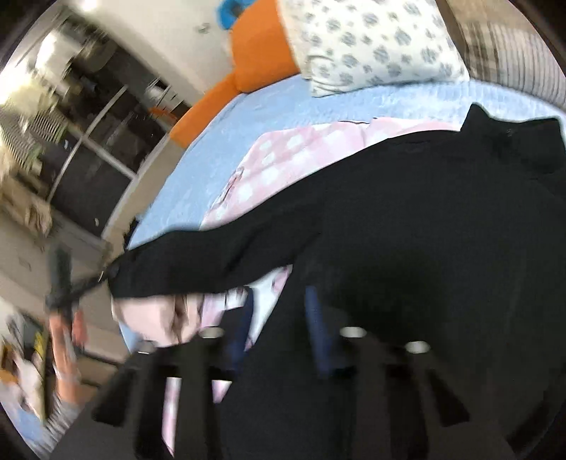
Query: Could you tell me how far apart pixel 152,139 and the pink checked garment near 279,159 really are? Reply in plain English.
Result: They're about 2.480 m apart.
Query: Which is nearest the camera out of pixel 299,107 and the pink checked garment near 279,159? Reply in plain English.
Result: Looks like the pink checked garment near 279,159.
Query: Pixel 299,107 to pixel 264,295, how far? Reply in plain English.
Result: Best guess: 0.462 m.
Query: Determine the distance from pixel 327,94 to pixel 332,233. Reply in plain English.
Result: Best guess: 0.417 m.
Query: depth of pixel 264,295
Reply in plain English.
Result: Around 0.267 m.
